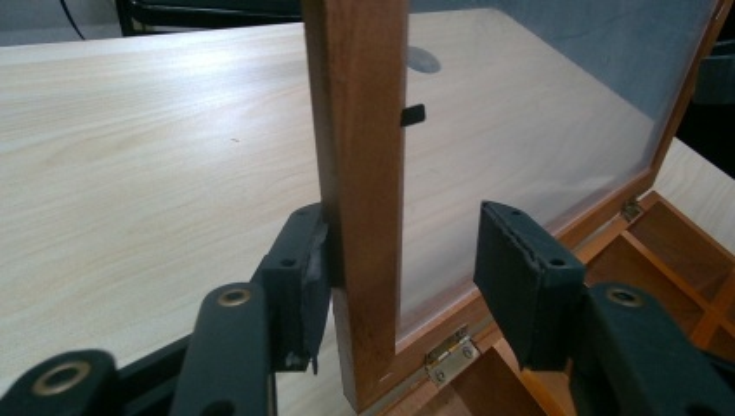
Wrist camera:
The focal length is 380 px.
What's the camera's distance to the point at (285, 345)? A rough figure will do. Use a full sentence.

From where the picture was taken, the point at (285, 345) is about 0.07 m away.

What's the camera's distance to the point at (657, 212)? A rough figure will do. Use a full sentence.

From where the picture was taken, the point at (657, 212) is about 0.26 m away.

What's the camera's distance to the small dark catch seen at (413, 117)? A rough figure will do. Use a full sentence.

From where the picture was taken, the small dark catch seen at (413, 117) is about 0.09 m away.

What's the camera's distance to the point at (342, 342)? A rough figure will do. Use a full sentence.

From where the picture was taken, the point at (342, 342) is about 0.10 m away.

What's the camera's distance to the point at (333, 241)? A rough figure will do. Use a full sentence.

From where the picture was taken, the point at (333, 241) is about 0.09 m away.

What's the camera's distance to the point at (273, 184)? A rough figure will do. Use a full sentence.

From where the picture was taken, the point at (273, 184) is about 0.24 m away.

